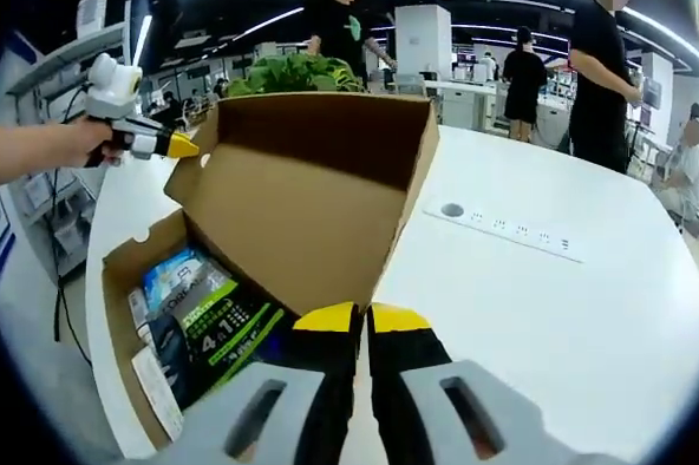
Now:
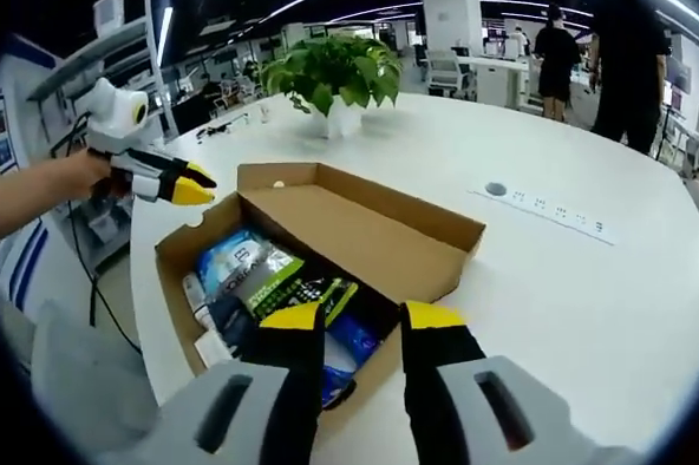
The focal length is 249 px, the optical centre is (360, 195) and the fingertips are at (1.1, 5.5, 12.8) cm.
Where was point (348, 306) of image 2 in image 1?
[272, 331]
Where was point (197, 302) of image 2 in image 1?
[141, 319]
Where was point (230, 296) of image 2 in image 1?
[169, 315]
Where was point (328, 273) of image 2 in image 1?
[259, 297]
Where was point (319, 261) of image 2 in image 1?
[250, 285]
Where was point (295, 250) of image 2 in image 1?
[230, 272]
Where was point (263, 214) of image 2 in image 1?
[203, 234]
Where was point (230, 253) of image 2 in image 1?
[174, 271]
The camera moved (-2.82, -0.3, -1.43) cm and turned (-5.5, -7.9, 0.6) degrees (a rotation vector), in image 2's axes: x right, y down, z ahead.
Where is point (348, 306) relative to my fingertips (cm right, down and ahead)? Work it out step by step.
In image 1: (272, 331)
Lens distortion: too large to triangulate
Depth by eye: about 19.3 cm
Right of the camera: about -1.1 cm
Down from the camera: about 9.2 cm
From the fingertips = (right, down, depth) - fingertips = (-1.1, 9.2, 19.3) - (1.1, 5.5, 12.8) = (-2.2, 3.7, 6.5) cm
Would the fingertips close on that exact spot? no
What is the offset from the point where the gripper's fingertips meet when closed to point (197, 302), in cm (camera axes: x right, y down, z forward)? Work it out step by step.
In image 1: (141, 319)
Lens distortion: too large to triangulate
Depth by eye: about 23.7 cm
Right of the camera: about -20.1 cm
Down from the camera: about 13.2 cm
From the fingertips = (right, down, depth) - fingertips = (-20.1, 13.2, 23.7) - (1.1, 5.5, 12.8) = (-21.2, 7.7, 10.9) cm
Would the fingertips close on that exact spot? no
